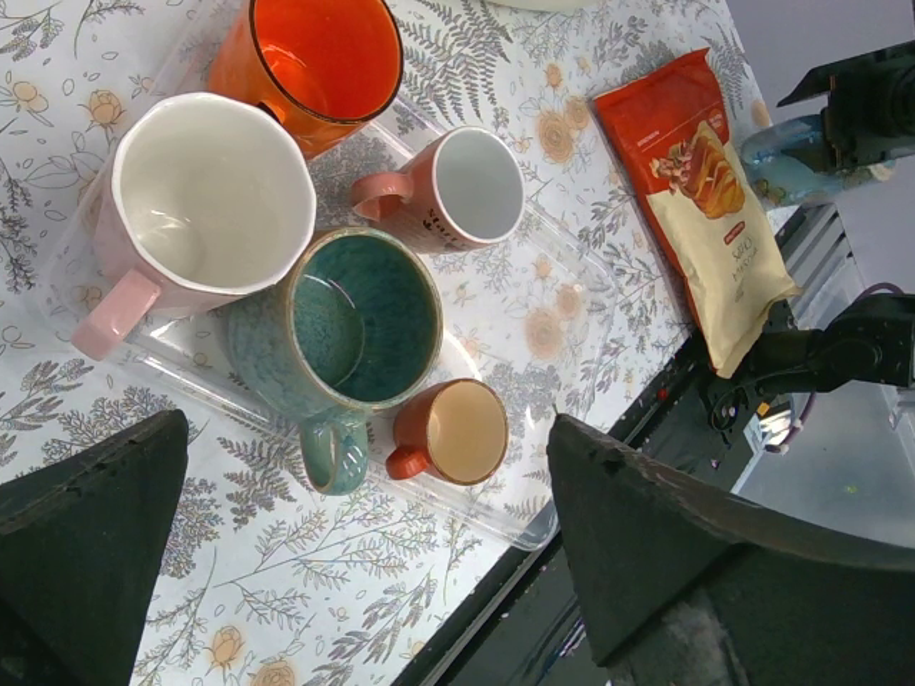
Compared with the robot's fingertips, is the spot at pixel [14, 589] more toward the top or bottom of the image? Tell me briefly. The spot at pixel [14, 589] is nearer the bottom of the image than the robot's fingertips.
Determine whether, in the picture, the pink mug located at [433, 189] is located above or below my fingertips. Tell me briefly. In the picture, the pink mug located at [433, 189] is above the fingertips.
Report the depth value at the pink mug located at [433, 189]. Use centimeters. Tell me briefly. About 33 centimeters.
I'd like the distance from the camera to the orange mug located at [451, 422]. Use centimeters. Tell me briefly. Approximately 37 centimeters.
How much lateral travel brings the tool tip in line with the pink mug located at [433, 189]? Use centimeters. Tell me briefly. About 4 centimeters to the right, I think.
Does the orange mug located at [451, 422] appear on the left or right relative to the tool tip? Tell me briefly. The answer is right.
